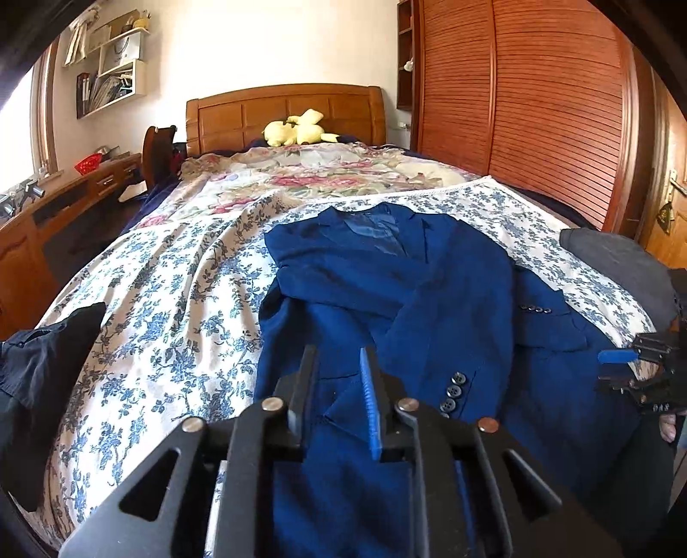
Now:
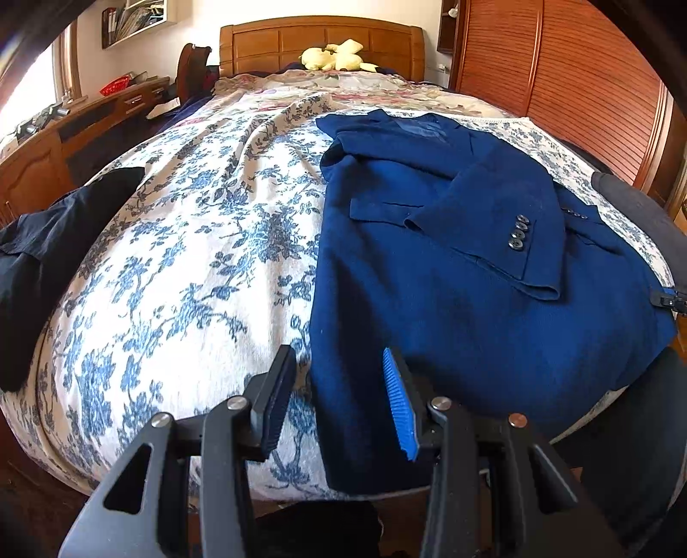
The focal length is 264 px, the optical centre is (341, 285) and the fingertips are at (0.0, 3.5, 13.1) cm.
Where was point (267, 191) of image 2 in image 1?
[210, 355]
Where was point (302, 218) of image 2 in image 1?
[237, 402]
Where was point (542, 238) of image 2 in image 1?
[479, 390]
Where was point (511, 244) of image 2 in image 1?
[443, 408]
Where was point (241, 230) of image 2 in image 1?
[189, 410]
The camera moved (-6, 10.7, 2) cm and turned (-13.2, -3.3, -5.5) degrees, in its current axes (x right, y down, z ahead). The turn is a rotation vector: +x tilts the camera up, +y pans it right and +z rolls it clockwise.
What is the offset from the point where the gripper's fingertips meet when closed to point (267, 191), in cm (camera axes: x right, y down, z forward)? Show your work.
Same point in image 1: (210, 355)
Lens distortion: too large to triangulate
Depth by eye ≈ 27.6 cm
Right of the camera ≈ -8.3 cm
Down from the camera ≈ -10.6 cm
From the fingertips = (right, down, depth) - fingertips = (-8.3, -10.6, 27.6) - (0.0, 3.5, 13.1) = (-8.3, -14.1, 14.5) cm
Would the fingertips close on that exact spot? no
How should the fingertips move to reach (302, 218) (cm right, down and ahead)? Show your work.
Same point in image 1: (237, 402)
Lens distortion: too large to triangulate
Depth by eye ≈ 22.5 cm
Right of the camera ≈ -3.5 cm
Down from the camera ≈ -5.9 cm
From the fingertips = (right, down, depth) - fingertips = (-3.5, -5.9, 22.5) - (0.0, 3.5, 13.1) = (-3.5, -9.4, 9.4) cm
Would the fingertips close on that exact spot? no
